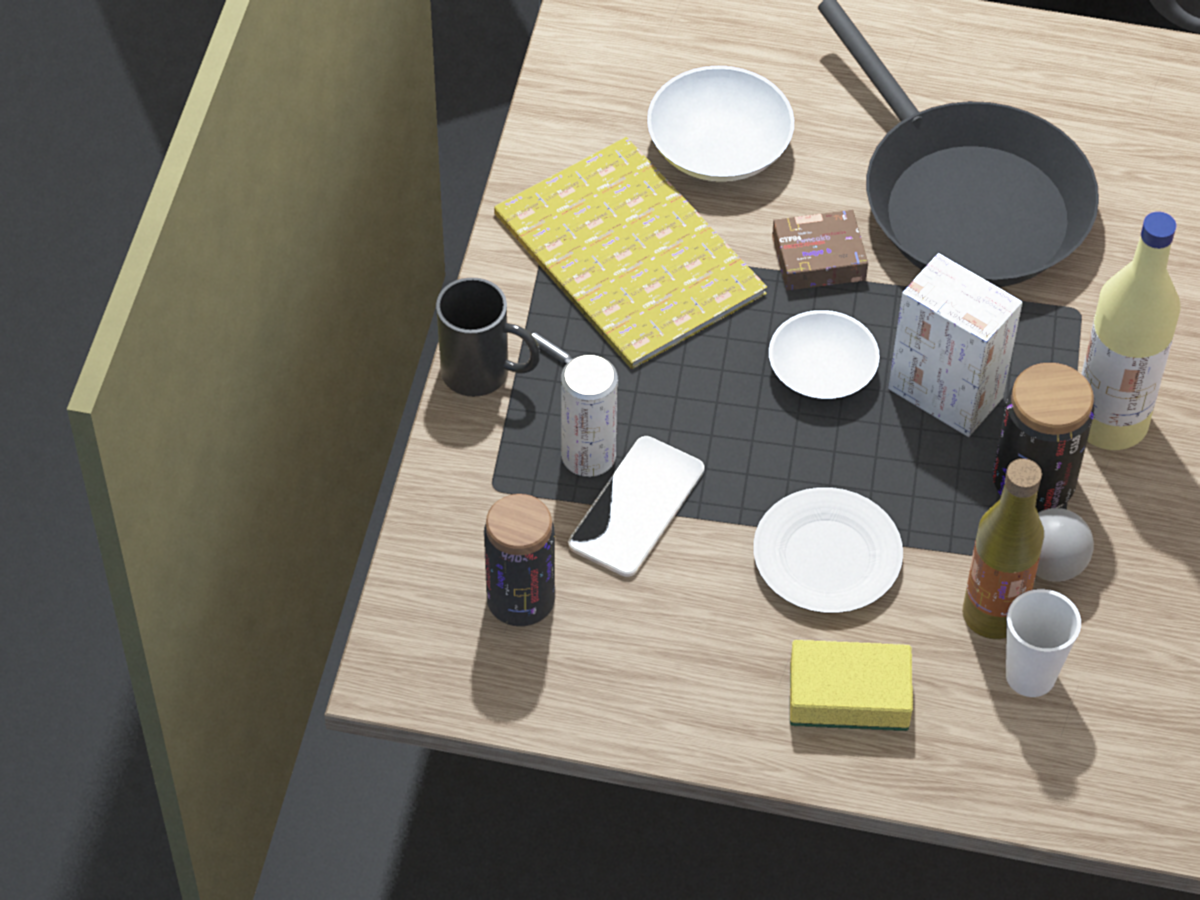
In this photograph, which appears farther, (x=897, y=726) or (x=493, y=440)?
(x=493, y=440)

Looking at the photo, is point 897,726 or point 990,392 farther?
point 990,392

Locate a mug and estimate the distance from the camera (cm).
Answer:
(478,338), 286.7 cm

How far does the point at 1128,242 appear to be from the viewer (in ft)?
10.059

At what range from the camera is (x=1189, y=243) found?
306.6 cm

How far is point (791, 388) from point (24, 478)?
1193 millimetres

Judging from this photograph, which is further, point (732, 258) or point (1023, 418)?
point (732, 258)

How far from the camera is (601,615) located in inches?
110.14

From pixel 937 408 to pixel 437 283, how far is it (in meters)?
1.080

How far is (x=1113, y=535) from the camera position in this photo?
285.5cm

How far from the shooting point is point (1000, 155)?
10.262 ft

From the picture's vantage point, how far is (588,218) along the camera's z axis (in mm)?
3062

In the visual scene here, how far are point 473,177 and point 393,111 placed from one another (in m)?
0.619

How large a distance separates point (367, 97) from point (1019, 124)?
70.3cm

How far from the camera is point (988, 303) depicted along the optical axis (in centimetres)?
281.9

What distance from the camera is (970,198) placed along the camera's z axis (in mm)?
3093

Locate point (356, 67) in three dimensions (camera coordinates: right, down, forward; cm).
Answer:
(-25.8, -40.5, 313.7)

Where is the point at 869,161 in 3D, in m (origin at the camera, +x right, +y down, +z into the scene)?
(0.279, -0.299, 3.068)
